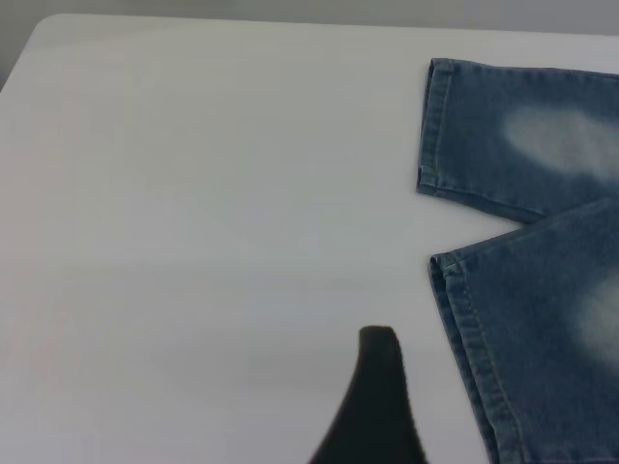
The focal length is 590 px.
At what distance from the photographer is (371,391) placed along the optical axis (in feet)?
0.321

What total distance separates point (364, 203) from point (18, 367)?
12.12 inches

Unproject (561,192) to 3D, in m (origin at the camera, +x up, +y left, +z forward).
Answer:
(0.044, -0.228, 0.553)

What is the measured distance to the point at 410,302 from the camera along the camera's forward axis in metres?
0.480

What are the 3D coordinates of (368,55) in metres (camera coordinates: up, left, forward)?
(0.212, -0.061, 0.684)

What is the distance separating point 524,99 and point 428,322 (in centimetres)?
30.0

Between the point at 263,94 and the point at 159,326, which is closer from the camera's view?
the point at 159,326

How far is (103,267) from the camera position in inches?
19.05

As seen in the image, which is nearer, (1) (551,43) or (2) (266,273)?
(2) (266,273)

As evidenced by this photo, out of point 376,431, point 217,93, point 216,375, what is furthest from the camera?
point 217,93

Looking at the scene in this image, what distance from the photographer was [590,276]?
0.495 meters

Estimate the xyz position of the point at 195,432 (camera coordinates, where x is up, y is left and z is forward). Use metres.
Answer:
(-0.131, 0.081, 0.405)

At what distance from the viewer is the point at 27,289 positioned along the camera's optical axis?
0.467m

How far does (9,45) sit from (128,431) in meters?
0.548

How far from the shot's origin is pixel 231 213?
1.734 ft

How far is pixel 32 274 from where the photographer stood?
476 mm

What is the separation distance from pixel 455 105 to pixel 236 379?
36.9 centimetres

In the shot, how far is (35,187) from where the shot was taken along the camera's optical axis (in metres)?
0.534

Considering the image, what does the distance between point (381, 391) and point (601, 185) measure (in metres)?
0.536

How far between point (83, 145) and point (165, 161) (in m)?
0.082

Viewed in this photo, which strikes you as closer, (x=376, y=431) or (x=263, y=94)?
(x=376, y=431)

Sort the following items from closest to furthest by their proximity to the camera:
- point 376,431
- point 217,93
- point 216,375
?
1. point 376,431
2. point 216,375
3. point 217,93

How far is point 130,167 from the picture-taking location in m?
0.555
